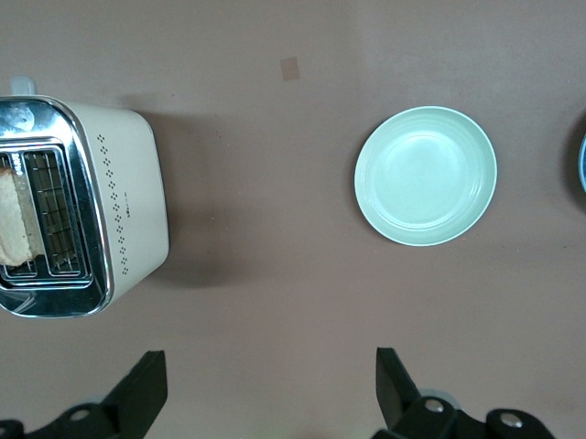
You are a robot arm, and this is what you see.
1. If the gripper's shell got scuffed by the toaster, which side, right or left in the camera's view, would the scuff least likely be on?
Right
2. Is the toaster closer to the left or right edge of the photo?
Left
